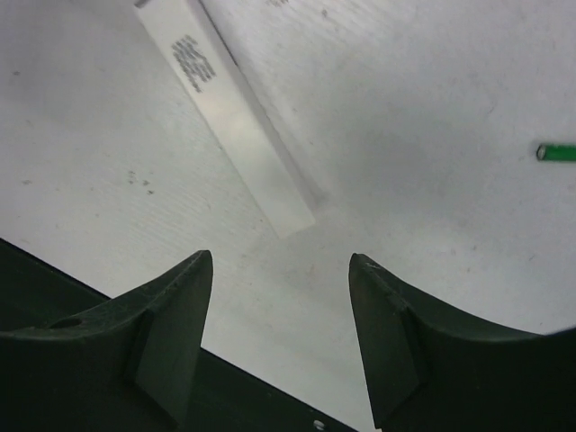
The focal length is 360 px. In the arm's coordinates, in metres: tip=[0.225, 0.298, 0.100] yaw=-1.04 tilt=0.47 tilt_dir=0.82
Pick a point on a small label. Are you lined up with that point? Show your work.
Small label: pixel (194, 65)
Spot straight below the gripper: (298, 197)
Offset right in the picture ≈ -0.057 m
Offset up in the picture ≈ 0.074 m
Picture right, in the arm's axes = (cos(yaw), sin(yaw)) = (cos(-1.04), sin(-1.04)) = (0.506, -0.862)
Picture up, in the arm's axes = (-sin(yaw), cos(yaw)) = (0.862, 0.506)
Move = offset right · picture right + offset up · picture up = -0.057 · (0.506, -0.862) + 0.074 · (0.862, 0.506) = (0.035, 0.087) m
New position = tip + move = (0.225, 0.298) + (0.035, 0.087) = (0.260, 0.385) m
Distance to move = √(0.035² + 0.087²) = 0.094 m
Lined up (within 0.02 m)? 0.094 ≥ 0.02, so no
